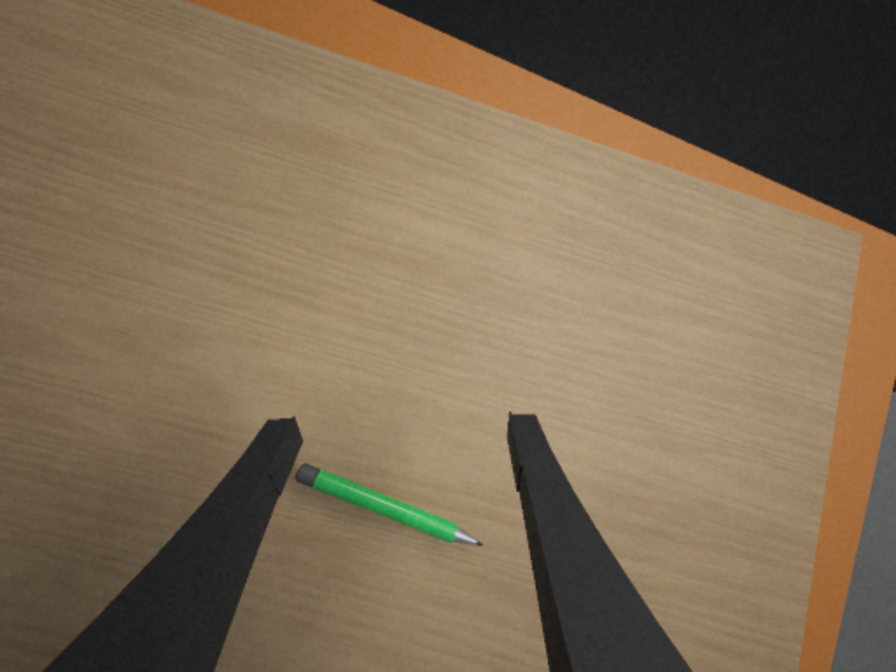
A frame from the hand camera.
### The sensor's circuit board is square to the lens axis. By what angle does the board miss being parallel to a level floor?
roughly 8°

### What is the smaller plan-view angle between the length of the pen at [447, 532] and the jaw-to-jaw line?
roughly 24°

